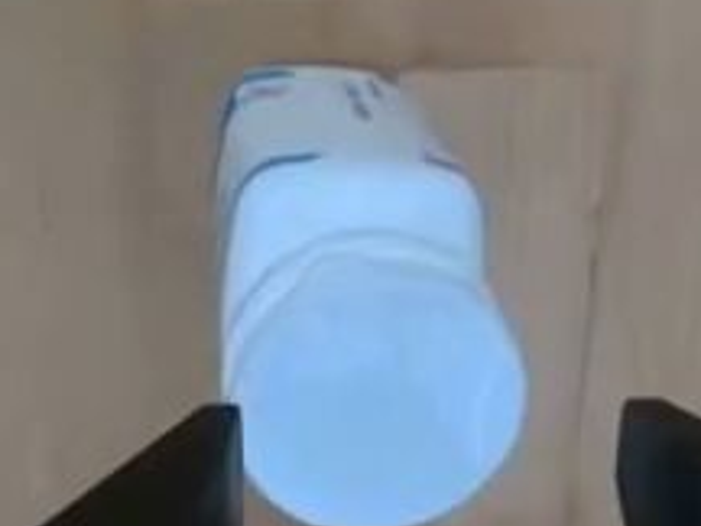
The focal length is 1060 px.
Seen from the camera, the white medicine bottle at (365, 313) lies at a depth of 130 millimetres.
Seen from the camera, pixel (686, 267) lies at a depth of 228 millimetres.
Seen from the camera, pixel (637, 27) lies at a depth of 204 millimetres.
Seen from the camera, pixel (666, 501) lies at a depth of 98 millimetres.
Seen from the camera, pixel (283, 131) lies at a depth of 163 millimetres.
Seen from the camera, pixel (225, 167) lies at a depth of 176 millimetres.
